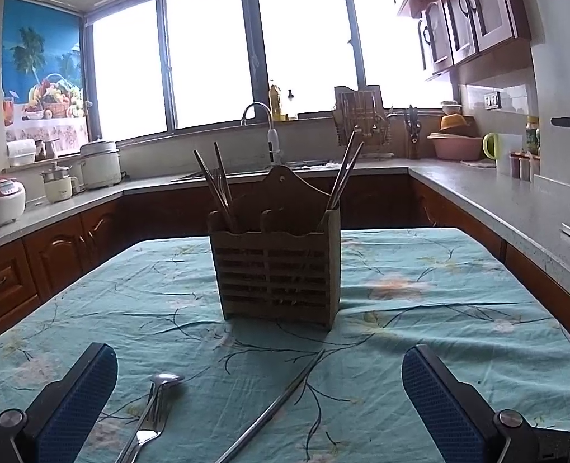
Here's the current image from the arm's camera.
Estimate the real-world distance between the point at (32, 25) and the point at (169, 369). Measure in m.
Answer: 2.46 m.
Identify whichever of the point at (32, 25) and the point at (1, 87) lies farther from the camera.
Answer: The point at (32, 25).
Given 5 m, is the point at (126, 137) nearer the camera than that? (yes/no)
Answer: Yes.
